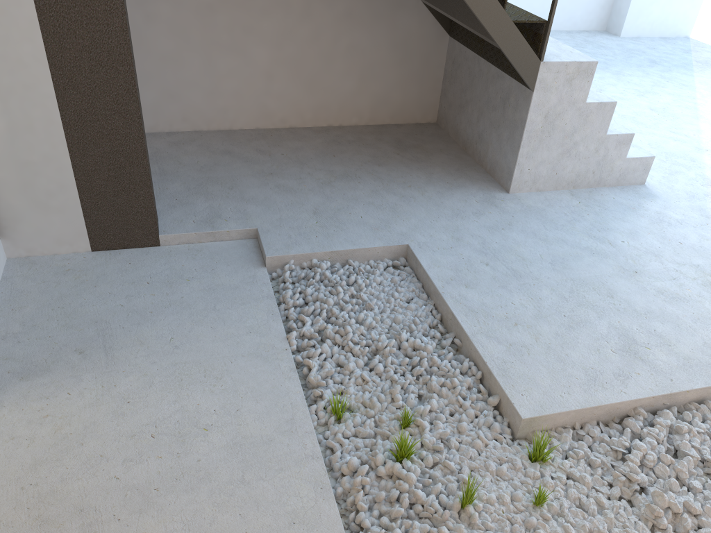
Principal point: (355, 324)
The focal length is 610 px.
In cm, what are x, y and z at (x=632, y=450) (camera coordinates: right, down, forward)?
(96, 44, 212)

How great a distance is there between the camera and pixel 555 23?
7.04 meters

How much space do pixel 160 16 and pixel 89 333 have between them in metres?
2.12

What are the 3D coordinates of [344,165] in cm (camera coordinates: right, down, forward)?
(-7, -96, 371)

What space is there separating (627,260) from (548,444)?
4.37 feet

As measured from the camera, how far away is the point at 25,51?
232 centimetres

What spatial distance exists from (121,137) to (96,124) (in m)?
0.11

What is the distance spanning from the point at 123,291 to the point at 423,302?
1325 millimetres

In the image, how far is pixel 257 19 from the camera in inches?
145

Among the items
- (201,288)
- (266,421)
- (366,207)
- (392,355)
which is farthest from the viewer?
(366,207)

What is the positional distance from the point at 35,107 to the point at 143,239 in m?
0.71

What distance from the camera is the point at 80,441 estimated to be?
2.00 metres

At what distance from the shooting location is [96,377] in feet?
7.35

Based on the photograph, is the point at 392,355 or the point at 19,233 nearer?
the point at 392,355

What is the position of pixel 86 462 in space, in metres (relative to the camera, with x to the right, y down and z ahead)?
(-0.85, 0.44, 1.94)

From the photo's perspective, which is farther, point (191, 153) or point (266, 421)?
point (191, 153)

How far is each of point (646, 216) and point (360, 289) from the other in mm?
1789

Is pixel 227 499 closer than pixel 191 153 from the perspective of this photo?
Yes

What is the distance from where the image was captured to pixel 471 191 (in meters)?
3.54

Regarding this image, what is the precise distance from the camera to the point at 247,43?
375 cm

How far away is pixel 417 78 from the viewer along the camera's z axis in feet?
13.7

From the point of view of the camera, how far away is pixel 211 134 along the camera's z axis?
3947 millimetres

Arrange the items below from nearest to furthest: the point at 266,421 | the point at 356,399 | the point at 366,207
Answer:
the point at 266,421 → the point at 356,399 → the point at 366,207
